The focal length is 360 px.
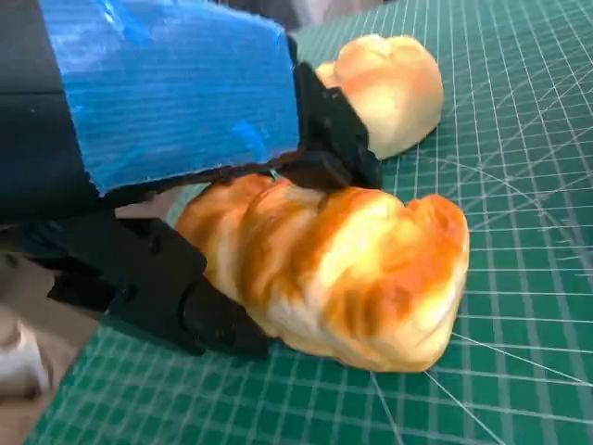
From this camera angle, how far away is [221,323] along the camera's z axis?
3.84 inches

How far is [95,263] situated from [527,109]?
8.09 inches

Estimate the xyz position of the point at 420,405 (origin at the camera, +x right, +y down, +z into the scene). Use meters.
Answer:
(0.038, 0.055, 0.109)

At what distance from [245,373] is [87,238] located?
0.09 metres

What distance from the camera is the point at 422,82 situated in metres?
0.18

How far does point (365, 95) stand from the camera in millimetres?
176

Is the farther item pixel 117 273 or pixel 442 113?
pixel 442 113

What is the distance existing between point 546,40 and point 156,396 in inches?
11.39

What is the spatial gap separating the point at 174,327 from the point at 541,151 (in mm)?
168

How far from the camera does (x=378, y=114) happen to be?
0.18 metres

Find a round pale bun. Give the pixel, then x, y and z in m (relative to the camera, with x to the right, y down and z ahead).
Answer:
(389, 88), at (0.045, -0.066, 0.175)

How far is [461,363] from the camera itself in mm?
113

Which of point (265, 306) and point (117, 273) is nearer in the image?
point (117, 273)

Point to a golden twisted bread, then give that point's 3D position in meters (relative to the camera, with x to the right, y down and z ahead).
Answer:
(343,269), at (0.012, 0.011, 0.094)

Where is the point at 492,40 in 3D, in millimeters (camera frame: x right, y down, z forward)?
(134, -126, 245)

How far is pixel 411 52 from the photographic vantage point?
0.598 feet

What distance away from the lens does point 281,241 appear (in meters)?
0.10

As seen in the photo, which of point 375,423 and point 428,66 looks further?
point 428,66

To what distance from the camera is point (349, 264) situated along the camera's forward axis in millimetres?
93
